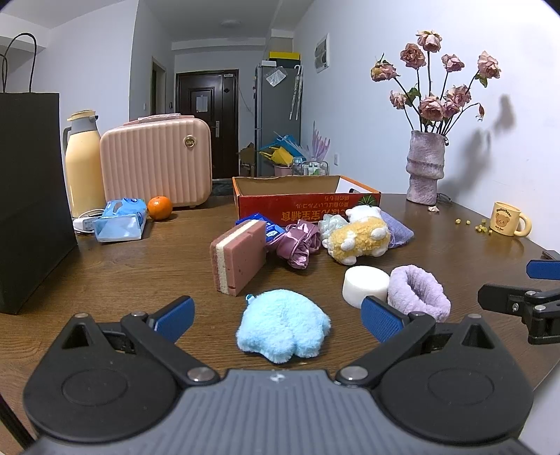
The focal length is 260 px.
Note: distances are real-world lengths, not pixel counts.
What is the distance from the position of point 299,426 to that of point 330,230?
15.86 inches

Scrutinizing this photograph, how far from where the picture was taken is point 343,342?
25.4 cm

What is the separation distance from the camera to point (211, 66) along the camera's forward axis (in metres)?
4.020

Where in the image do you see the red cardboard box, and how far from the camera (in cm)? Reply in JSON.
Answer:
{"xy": [308, 203], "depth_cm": 54.6}

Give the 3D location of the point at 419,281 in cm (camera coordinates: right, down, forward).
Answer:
(16.4, 5.6, 27.1)

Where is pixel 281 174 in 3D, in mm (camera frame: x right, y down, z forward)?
(30, -673, 2922)

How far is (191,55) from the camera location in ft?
12.563

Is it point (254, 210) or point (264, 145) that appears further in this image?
point (264, 145)

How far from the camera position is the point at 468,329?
7.4 centimetres

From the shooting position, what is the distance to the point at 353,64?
1.571m

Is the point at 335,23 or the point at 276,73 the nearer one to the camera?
the point at 335,23

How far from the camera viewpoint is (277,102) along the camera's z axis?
2.956m

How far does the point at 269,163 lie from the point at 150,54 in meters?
2.293

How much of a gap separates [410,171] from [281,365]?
0.779 m

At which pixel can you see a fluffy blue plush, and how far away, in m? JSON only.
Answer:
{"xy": [284, 326], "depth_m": 0.236}

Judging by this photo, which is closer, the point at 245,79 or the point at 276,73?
the point at 276,73

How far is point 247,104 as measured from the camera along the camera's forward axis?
4.481m

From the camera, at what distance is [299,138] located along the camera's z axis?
3.179m

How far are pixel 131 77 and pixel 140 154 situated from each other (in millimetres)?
2509
